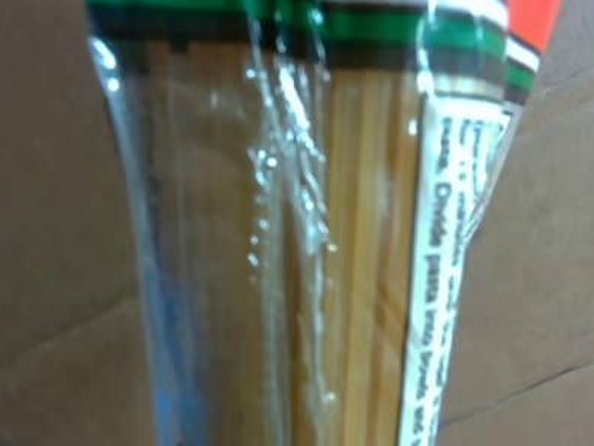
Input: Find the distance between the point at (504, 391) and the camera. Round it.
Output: 9 inches
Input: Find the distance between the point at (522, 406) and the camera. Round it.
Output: 9 inches
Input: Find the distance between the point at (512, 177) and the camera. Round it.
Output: 7 inches
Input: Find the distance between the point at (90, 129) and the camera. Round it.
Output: 7 inches
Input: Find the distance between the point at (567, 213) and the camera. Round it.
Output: 7 inches
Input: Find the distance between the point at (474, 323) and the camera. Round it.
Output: 8 inches
